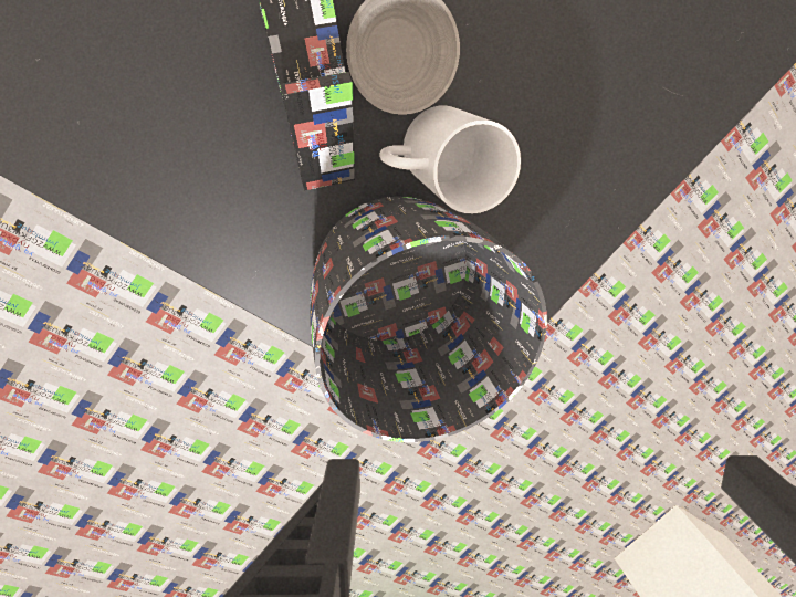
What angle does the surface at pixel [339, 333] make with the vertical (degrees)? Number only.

11

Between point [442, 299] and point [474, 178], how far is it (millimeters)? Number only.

162

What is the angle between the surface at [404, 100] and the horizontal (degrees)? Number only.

58

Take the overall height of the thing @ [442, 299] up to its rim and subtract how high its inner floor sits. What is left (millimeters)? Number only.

163

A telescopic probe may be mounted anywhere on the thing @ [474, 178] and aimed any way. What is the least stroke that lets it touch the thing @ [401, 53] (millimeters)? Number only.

10

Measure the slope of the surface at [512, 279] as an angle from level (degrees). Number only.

88

